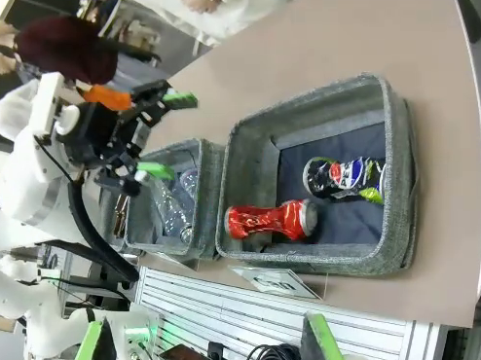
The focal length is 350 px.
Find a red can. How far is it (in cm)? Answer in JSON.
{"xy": [293, 219], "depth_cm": 46.4}
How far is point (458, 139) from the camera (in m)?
0.321
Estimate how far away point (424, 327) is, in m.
0.440
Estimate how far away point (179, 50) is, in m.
3.052
